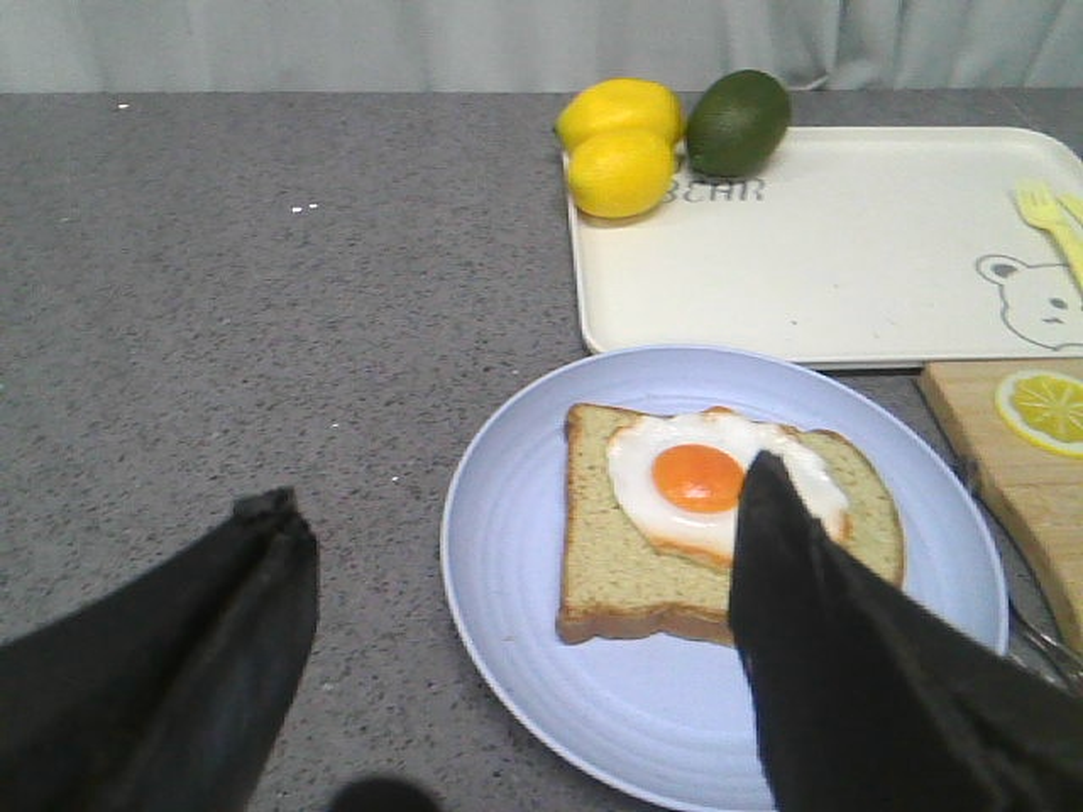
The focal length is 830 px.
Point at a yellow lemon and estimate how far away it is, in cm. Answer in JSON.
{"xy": [621, 102], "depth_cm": 56.3}
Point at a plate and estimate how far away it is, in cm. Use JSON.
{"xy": [648, 714], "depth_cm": 31.1}
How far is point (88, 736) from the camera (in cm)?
6.5
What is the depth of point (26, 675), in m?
0.067
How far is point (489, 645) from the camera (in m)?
0.313
